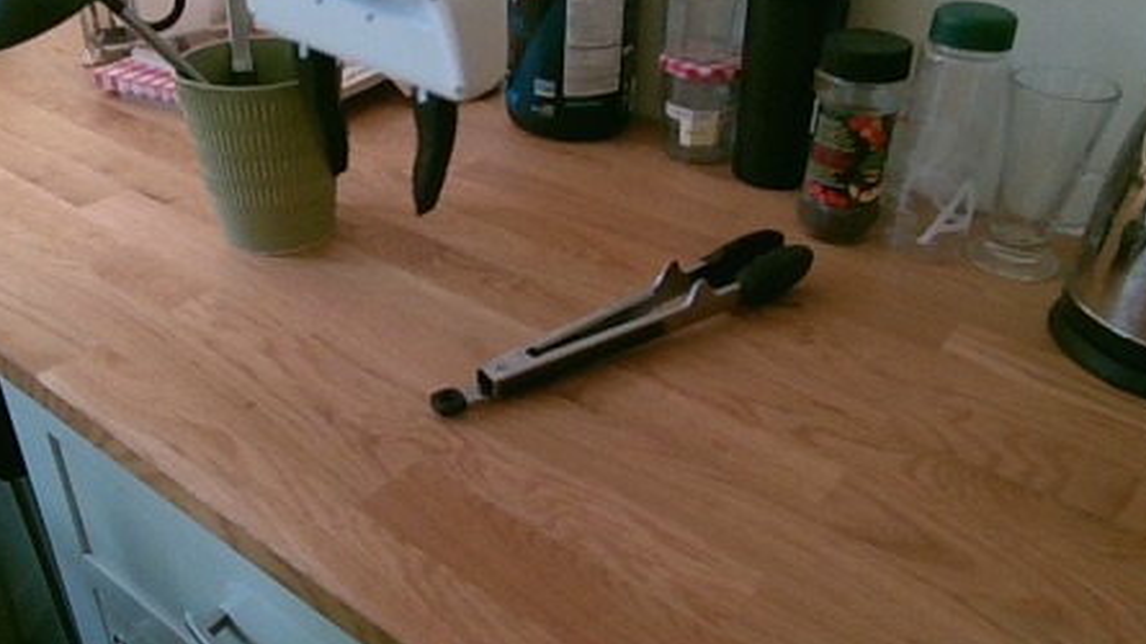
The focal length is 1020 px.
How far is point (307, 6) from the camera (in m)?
0.64
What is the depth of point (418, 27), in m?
0.59
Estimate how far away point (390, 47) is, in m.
0.61
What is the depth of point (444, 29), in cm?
57.1
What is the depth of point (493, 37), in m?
0.58
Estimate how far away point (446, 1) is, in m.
0.56
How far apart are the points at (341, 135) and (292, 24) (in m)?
0.09
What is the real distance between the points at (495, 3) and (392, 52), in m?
0.07
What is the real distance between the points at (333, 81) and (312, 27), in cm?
4.8
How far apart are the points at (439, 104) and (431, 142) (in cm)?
2.7
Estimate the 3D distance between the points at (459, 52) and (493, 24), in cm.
2.8
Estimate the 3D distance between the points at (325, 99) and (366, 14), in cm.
9.4
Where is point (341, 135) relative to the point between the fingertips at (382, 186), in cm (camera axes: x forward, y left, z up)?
0.8, 3.0, 3.7
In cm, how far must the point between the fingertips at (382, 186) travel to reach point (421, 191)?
5.3
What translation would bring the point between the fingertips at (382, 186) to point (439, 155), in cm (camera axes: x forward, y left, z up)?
-5.0, -4.2, 1.4
